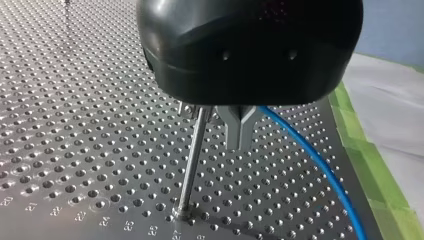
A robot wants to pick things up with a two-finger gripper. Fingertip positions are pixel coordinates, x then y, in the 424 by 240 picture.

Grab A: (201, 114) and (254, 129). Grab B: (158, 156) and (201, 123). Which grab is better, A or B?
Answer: B

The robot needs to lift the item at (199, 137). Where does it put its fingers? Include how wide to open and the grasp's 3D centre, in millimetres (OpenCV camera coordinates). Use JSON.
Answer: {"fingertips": [[176, 127], [210, 155]], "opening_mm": 38, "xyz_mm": [-17, 9, 223]}

